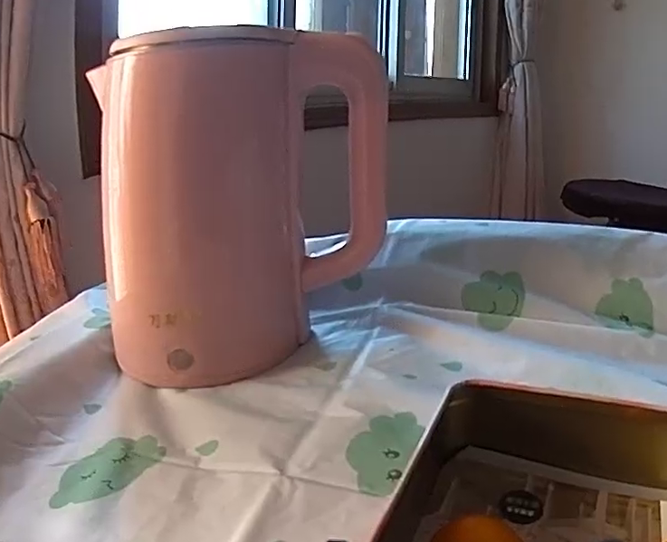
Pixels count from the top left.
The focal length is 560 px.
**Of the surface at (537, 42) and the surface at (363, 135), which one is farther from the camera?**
the surface at (537, 42)

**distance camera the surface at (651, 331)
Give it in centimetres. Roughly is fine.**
33 cm

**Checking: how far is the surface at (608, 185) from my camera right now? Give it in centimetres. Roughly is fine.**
205 cm

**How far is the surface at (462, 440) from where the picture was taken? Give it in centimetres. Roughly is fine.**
23 cm

